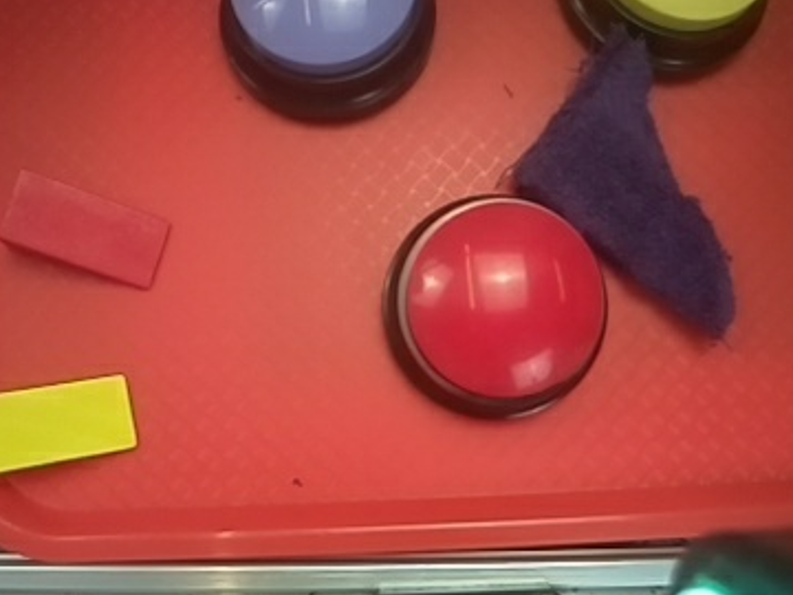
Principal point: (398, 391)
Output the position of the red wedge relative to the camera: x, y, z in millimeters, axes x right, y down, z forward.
-125, -65, 284

